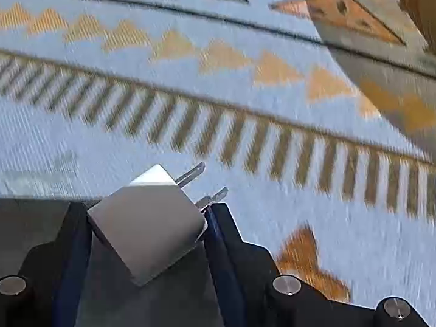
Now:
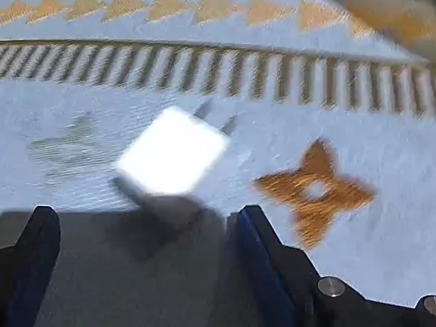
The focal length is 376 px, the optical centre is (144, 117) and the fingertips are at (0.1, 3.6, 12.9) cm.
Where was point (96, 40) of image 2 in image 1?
[93, 70]
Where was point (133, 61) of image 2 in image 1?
[127, 103]
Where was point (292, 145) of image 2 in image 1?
[279, 228]
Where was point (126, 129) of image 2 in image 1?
[109, 179]
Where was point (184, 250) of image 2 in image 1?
[148, 303]
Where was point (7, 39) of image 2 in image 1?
[1, 48]
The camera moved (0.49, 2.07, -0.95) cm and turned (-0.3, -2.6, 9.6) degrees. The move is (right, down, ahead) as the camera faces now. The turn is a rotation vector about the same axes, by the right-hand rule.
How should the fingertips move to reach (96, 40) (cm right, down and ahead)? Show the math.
Same point in image 1: (93, 70)
Lens distortion: small
Corrected for the turn = (93, 70) rotated by (0.3, 2.6, -9.6) degrees = (103, 76)
Parallax in y = 76 − 40 = 36 px
Pixels from centre = 76 − 117 = -41 px
Depth = (focal length × move down − pixels from centre × move ahead) / parallax = (376 × 2.07 − (-41) × (-0.95)) / 36 = (778.32 − 38.95) / 36 = 739.37 / 36 = 20.5 cm
Right of the camera = (x − centre x) × depth / focal length = (96 − 144) × 20.5 / 376 = -2.6 cm
Down from the camera = (y − centre y) × depth / focal length = (40 − 117) × 20.5 / 376 = -4.2 cm
Offset = (right, down, depth) − fingertips = (-2.6, -4.2, 20.5) − (0.1, 3.6, 12.9) = (-2.7, -7.8, 7.6) cm
If I closed now, would that point be between the fingertips? no
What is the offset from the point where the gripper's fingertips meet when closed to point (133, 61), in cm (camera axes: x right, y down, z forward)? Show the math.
Same point in image 1: (127, 103)
Lens distortion: small
Corrected for the turn = (127, 103) rotated by (0.3, 2.6, -9.6) degrees = (142, 103)
Parallax in y = 103 − 61 = 42 px
Pixels from centre = 103 − 117 = -14 px
Depth = (focal length × move down − pixels from centre × move ahead) / parallax = (376 × 2.07 − (-14) × (-0.95)) / 42 = (778.32 − 13.3) / 42 = 765.02 / 42 = 18.2 cm
Right of the camera = (x − centre x) × depth / focal length = (133 − 144) × 18.2 / 376 = -0.5 cm
Down from the camera = (y − centre y) × depth / focal length = (61 − 117) × 18.2 / 376 = -2.7 cm
Offset = (right, down, depth) − fingertips = (-0.5, -2.7, 18.2) − (0.1, 3.6, 12.9) = (-0.6, -6.3, 5.3) cm
If I closed now, would that point be between the fingertips? no
